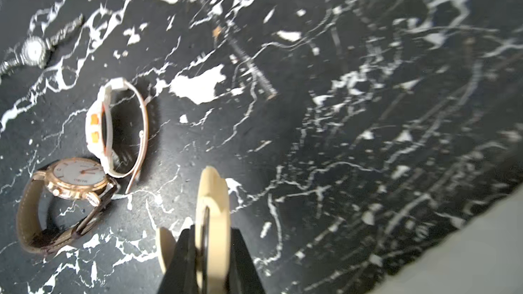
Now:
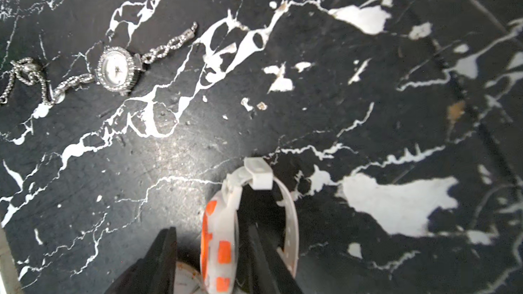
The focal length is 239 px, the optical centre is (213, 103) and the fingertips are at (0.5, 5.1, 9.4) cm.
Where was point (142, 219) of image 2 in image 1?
[61, 146]
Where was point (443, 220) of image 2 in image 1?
[220, 88]
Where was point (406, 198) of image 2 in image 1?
[202, 82]
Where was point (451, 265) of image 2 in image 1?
[228, 110]
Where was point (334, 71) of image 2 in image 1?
[159, 25]
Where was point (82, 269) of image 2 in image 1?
[21, 197]
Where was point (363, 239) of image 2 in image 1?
[186, 111]
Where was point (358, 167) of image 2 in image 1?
[178, 73]
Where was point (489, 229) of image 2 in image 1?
[240, 86]
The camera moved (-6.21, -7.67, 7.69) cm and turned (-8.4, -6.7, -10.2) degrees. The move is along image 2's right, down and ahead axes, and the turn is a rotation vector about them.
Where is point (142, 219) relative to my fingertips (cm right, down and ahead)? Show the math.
Same point in image 1: (61, 146)
Lens distortion: small
With the camera's turn undone = (61, 146) rotated by (8.4, 6.7, 10.2) degrees = (97, 86)
Parallax in y = 86 − 219 = -133 px
Pixels from centre = 86 − 103 = -17 px
Depth = (focal length × move down − pixels from centre × move ahead) ÷ parallax = (239 × (-7.67) − (-17) × 7.69) ÷ (-133) = (-1833.13 − (-130.73)) ÷ (-133) = -1702.4 ÷ (-133) = 12.8 cm
Right of the camera ≈ -3.8 cm
Down from the camera ≈ 5.8 cm
From the fingertips = (right, down, depth) − fingertips = (-3.8, 5.8, 12.8) − (0.5, 5.1, 9.4) = (-4.3, 0.7, 3.4) cm
Would the fingertips close on that exact spot? no
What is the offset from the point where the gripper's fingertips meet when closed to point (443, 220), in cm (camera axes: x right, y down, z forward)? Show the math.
Same point in image 1: (220, 88)
Lens distortion: small
With the camera's turn undone = (220, 88) rotated by (8.4, 6.7, 10.2) degrees = (254, 56)
Parallax in x = 254 − 443 = -189 px
Pixels from centre = 254 − 213 = 41 px
Depth = (focal length × move right − pixels from centre × move ahead) ÷ parallax = (239 × (-6.21) − 41 × 7.69) ÷ (-189) = (-1484.19 − 315.29) ÷ (-189) = -1799.48 ÷ (-189) = 9.5 cm
Right of the camera ≈ 9.2 cm
Down from the camera ≈ 4.4 cm
From the fingertips = (right, down, depth) − fingertips = (9.2, 4.4, 9.5) − (0.5, 5.1, 9.4) = (8.7, -0.7, 0.1) cm
Would the fingertips close on that exact spot? no
